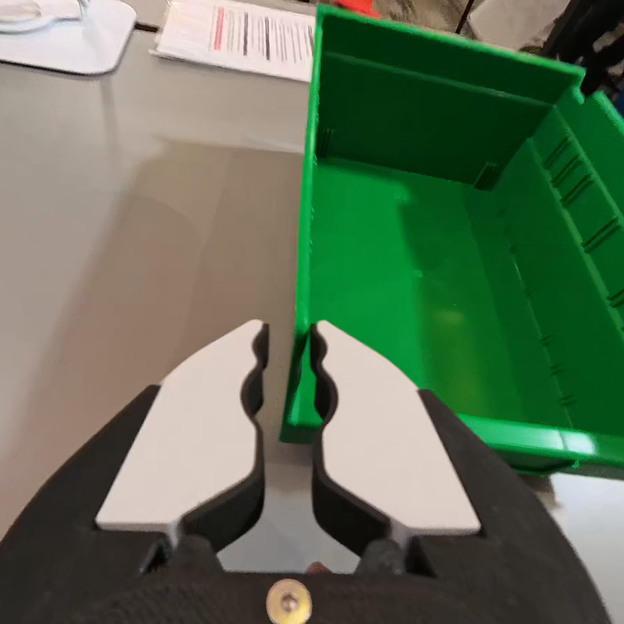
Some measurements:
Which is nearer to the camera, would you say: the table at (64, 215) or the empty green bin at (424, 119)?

The table

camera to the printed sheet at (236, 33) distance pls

48.0 centimeters

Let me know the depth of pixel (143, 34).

43.5 centimeters

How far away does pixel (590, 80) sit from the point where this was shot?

255.9 centimeters

